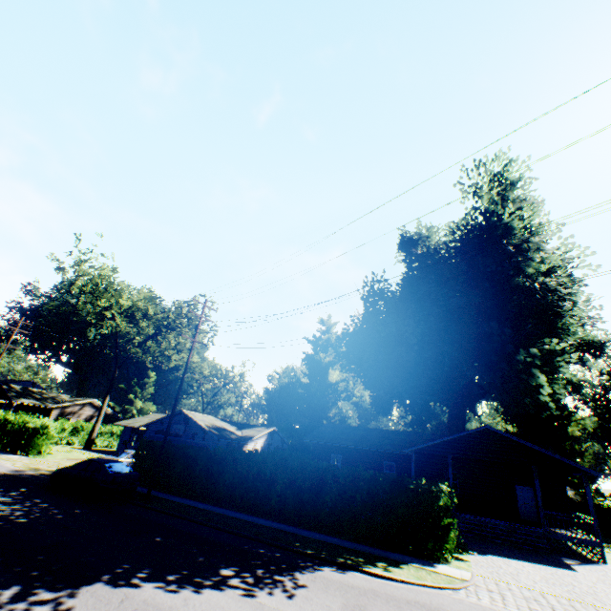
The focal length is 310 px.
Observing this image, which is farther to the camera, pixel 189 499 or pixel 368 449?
pixel 368 449

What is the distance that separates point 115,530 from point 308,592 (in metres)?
7.44

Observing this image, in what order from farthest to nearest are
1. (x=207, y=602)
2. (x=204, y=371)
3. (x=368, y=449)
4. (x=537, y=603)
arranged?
(x=204, y=371) → (x=368, y=449) → (x=537, y=603) → (x=207, y=602)

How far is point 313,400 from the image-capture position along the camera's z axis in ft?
152

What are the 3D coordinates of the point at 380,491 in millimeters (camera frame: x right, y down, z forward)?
(3856, 9554, 15719)

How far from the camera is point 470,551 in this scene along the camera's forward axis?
50.4 ft

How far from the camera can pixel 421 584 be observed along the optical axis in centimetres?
989

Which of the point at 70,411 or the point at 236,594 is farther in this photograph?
the point at 70,411

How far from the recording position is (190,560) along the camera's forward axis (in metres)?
9.30

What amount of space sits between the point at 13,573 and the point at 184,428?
26.1 metres

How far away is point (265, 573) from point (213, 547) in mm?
2596

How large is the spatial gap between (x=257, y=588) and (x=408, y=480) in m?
8.62

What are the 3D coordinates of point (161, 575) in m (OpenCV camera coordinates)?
(-3.82, 7.17, 8.12)

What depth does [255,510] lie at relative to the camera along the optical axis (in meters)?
16.5

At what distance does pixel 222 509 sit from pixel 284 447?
89.1ft

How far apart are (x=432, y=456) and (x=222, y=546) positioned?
2124 centimetres

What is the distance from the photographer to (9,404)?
50750 mm

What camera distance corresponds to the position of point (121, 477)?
15430 mm

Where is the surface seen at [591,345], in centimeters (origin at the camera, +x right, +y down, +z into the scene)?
(3463, 480, 3700)

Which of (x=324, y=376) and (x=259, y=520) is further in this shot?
(x=324, y=376)

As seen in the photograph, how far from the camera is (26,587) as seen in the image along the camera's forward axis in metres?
6.67

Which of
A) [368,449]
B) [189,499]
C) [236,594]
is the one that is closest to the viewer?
[236,594]

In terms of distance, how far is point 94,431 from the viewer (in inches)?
1609
